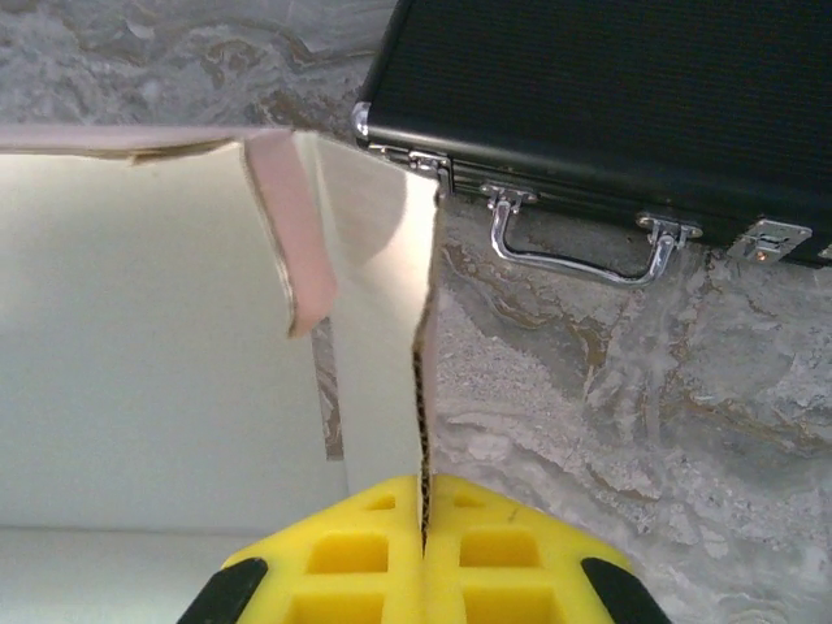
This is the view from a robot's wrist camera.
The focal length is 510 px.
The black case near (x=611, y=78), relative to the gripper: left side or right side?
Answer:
right
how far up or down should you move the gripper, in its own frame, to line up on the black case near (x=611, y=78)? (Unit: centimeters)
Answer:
7.0 cm up
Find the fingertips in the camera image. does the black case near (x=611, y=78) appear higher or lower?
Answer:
higher
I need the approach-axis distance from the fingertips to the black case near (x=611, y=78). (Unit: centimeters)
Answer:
24.4 cm
